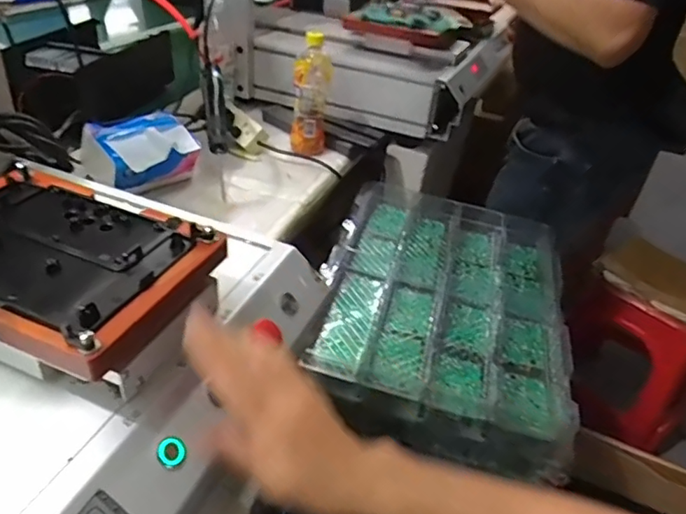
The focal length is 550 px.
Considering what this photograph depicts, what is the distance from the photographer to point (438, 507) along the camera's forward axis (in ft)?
1.281

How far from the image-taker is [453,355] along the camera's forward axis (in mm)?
758

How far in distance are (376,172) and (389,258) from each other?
227mm

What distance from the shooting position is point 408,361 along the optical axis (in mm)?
733

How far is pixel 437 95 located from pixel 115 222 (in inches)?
28.13

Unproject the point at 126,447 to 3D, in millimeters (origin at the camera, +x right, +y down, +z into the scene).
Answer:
(-143, 126, 357)

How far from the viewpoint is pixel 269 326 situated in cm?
45.2

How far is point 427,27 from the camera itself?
3.434ft

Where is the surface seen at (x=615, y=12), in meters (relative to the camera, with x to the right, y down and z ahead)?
(0.331, -0.297, 0.677)

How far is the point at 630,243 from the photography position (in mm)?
1281

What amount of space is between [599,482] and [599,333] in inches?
20.53

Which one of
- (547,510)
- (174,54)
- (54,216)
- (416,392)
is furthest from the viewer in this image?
(174,54)

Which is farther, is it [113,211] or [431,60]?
[431,60]

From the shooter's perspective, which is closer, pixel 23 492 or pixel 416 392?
pixel 23 492

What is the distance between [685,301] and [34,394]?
1.325 m

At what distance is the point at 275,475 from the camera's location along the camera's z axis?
0.360 meters

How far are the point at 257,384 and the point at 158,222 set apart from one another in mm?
172

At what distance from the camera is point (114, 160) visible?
2.619 ft

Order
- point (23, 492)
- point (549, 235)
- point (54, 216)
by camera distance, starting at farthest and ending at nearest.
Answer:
1. point (549, 235)
2. point (54, 216)
3. point (23, 492)

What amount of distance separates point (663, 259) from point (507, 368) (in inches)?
30.93

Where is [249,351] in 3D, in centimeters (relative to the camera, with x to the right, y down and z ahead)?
(-6.9, 6.9, 40.1)

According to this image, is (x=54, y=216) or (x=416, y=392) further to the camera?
(x=416, y=392)

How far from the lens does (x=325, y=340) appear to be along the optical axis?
744mm
